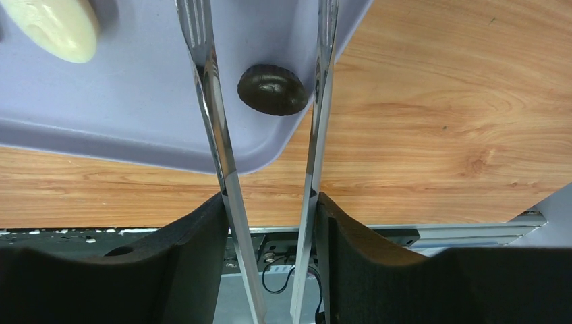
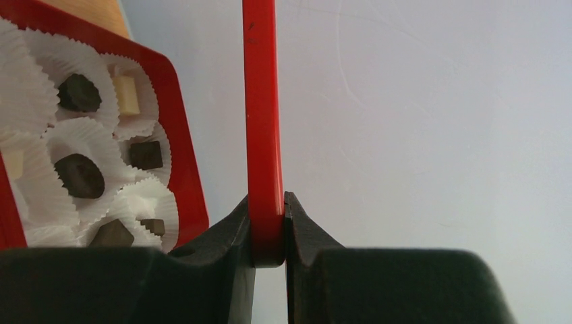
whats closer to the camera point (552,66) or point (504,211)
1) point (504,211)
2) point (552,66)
2
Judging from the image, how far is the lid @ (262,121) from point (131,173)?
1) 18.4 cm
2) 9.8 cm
1
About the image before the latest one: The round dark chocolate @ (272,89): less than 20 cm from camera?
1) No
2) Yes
2
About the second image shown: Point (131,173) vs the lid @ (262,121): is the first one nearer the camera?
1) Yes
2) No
2
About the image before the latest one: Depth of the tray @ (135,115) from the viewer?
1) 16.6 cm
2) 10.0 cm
1
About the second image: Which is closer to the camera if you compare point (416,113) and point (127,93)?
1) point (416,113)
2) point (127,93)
2
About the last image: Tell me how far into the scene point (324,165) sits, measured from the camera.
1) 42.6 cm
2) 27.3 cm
1
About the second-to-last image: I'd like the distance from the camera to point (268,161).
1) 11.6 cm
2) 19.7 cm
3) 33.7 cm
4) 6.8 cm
2
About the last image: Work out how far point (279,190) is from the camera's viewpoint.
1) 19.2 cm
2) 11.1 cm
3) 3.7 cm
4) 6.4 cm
2
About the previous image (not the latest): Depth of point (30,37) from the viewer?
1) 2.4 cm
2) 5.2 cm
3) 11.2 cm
3
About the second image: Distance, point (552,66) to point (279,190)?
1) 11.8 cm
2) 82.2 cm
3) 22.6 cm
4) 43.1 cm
4
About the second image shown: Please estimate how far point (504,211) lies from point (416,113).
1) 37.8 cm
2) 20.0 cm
2
